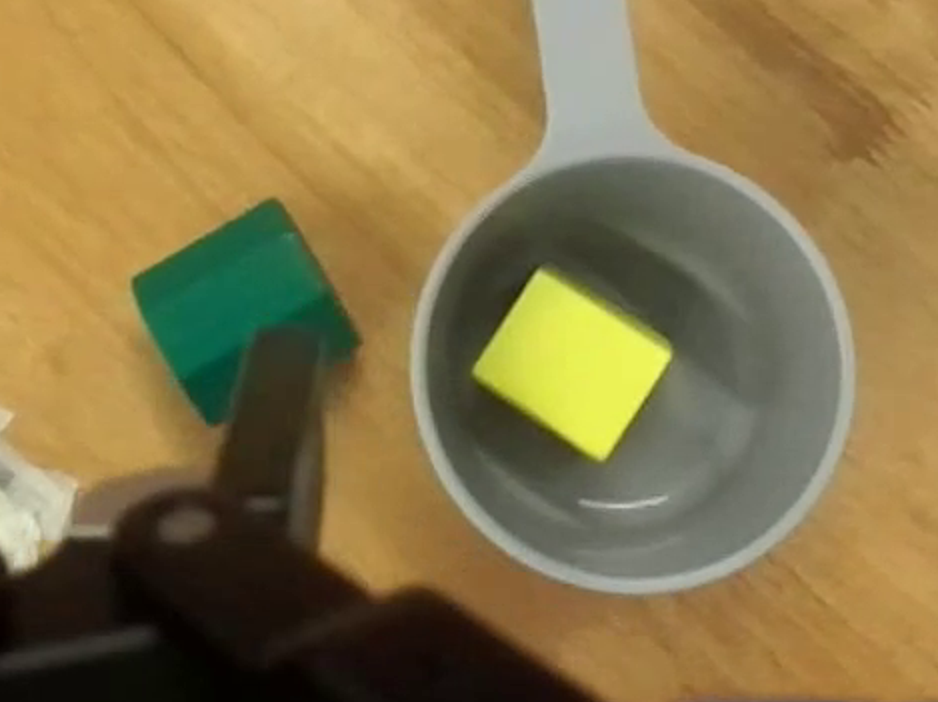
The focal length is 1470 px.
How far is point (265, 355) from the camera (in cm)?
14.7
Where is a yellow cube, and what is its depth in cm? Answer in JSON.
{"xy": [571, 363], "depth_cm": 30.8}
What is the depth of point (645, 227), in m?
0.333
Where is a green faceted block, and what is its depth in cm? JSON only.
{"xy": [237, 293], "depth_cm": 30.8}
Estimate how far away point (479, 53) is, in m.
0.352
